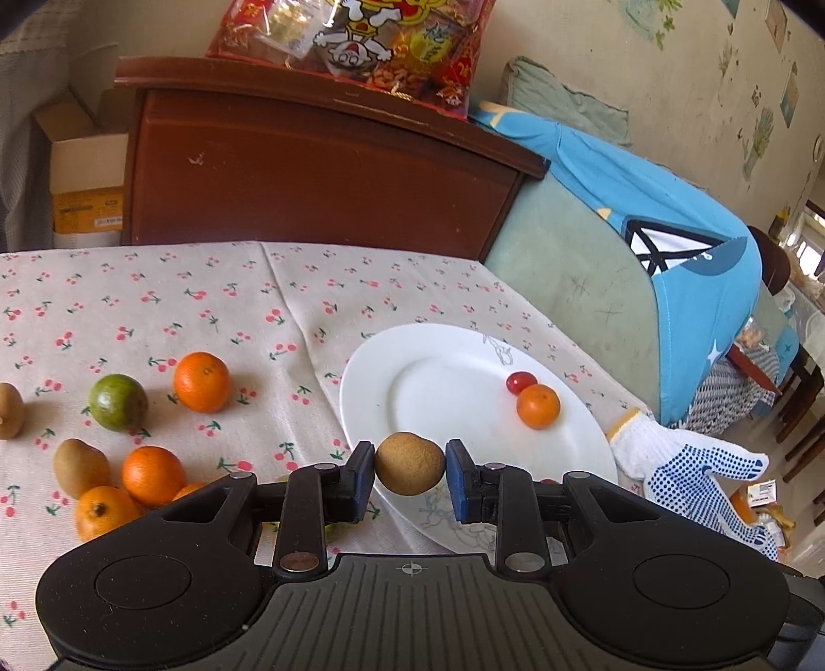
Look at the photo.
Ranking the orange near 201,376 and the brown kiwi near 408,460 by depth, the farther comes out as the orange.
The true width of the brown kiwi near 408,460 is 2.6 cm.
